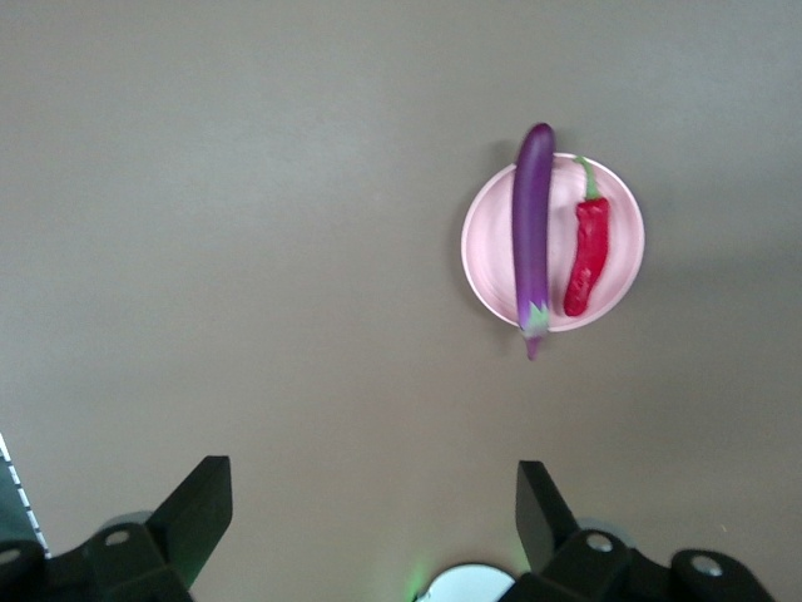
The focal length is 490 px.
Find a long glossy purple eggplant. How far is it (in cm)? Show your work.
Location: (535, 157)
Opposite edges: (527, 349), (534, 127)
Span in the image = sqrt((534 - 527)**2 + (349 - 127)**2) = 222 px
Real span ~ 23.8 cm
Distance from the camera = focal length * real span / span in the image = 490 * 23.8 / 222 = 52.5 cm
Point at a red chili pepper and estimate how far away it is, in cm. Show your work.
Location: (594, 210)
Opposite edges: (583, 311), (593, 173)
Span in the image = sqrt((593 - 583)**2 + (311 - 173)**2) = 138 px
Real span ~ 15.0 cm
Distance from the camera = focal length * real span / span in the image = 490 * 15.0 / 138 = 53.3 cm
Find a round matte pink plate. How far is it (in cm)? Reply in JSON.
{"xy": [489, 222], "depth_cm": 55.4}
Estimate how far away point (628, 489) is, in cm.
62.8
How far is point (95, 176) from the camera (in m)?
0.590
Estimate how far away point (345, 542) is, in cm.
68.9
